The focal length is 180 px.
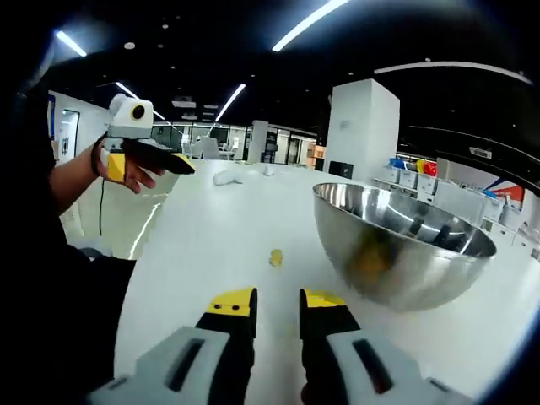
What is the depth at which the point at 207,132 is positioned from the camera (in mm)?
5825

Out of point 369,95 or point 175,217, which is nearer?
point 175,217

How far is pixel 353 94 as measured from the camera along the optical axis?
2.678 m

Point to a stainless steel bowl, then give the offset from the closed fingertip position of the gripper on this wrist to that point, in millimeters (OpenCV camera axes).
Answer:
[396, 270], offset (51, -20, -54)

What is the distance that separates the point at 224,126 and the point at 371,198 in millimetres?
6641

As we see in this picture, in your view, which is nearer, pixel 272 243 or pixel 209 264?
pixel 209 264

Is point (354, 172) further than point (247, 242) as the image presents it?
Yes

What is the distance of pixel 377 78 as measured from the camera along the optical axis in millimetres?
2361

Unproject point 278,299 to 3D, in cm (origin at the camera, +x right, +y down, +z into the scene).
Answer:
(0.0, 8.2, 13.7)

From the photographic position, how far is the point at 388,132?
271.2 centimetres

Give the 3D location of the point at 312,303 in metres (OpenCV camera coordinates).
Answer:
(0.018, 0.053, 0.083)

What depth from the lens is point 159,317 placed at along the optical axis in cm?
8.9

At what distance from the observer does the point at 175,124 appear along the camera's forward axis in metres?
5.376

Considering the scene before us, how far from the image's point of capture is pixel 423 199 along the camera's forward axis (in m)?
1.760

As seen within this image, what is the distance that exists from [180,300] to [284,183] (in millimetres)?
637

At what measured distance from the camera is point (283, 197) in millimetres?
495

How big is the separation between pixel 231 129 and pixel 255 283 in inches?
264.63

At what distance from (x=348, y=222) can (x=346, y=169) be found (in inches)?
116.71
